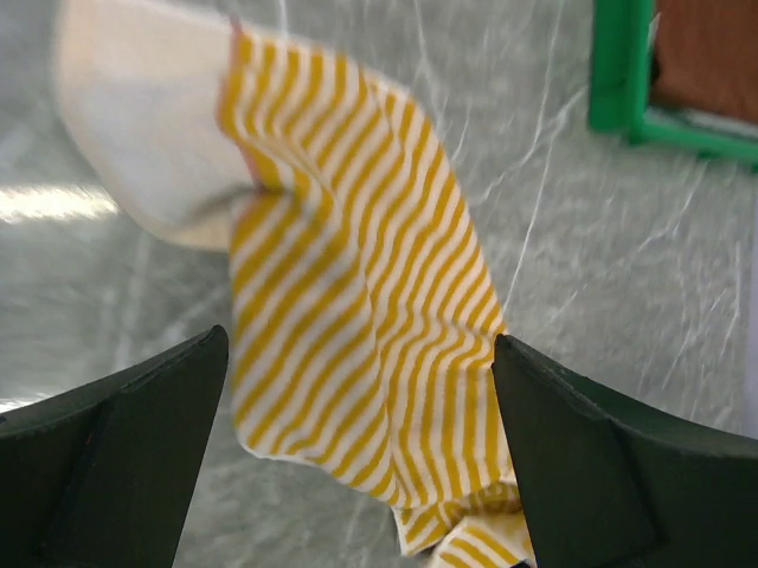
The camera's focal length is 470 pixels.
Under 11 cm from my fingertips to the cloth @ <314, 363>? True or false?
false
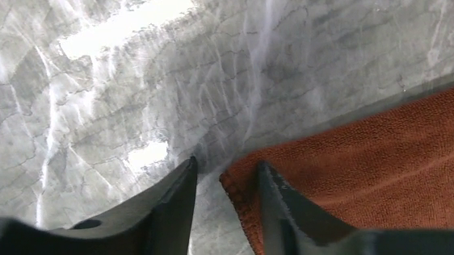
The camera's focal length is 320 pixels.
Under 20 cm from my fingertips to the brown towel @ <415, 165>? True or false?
true
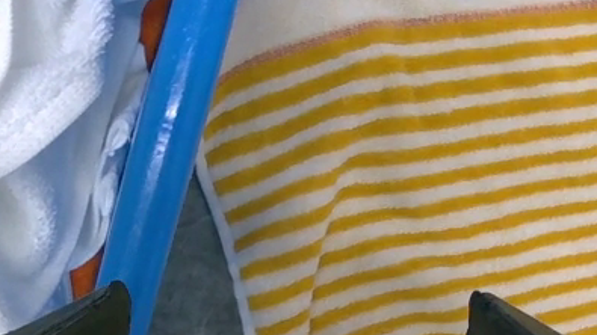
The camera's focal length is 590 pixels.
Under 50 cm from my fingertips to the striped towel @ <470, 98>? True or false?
true
